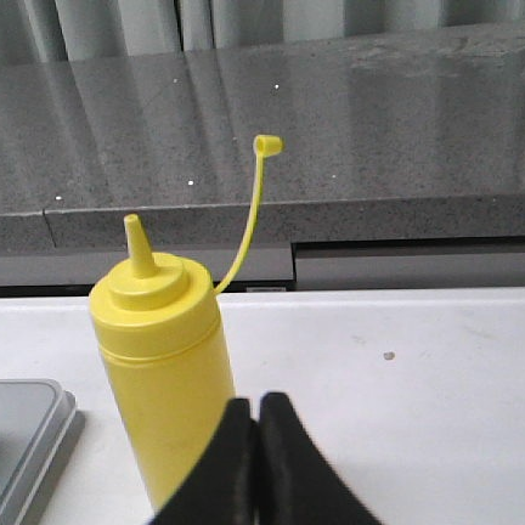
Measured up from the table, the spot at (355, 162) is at 95mm.
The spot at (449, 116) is 93mm above the table.
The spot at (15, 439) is 38mm above the table.
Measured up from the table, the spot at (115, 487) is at 0mm.
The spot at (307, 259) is 27mm above the table.
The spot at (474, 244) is 34mm above the table.
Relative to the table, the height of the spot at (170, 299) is 164mm.
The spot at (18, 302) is 0mm above the table.
